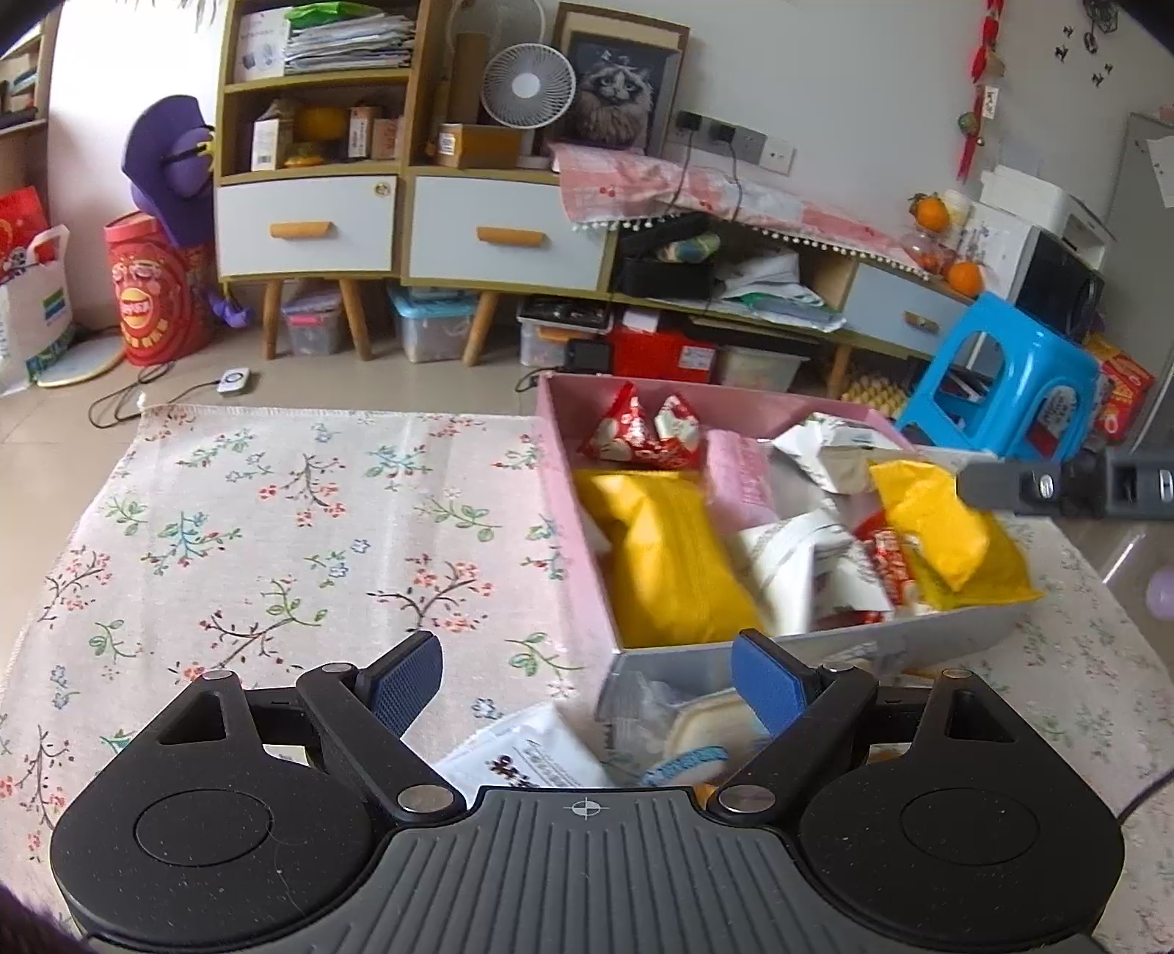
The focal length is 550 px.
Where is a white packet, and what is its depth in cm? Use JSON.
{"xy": [527, 750], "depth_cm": 16.7}
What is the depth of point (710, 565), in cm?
21.3
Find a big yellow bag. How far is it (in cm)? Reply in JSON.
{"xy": [674, 591], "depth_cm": 20.4}
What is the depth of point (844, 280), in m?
1.041
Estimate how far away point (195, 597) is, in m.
0.203
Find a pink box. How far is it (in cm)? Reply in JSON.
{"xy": [572, 402], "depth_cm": 32.5}
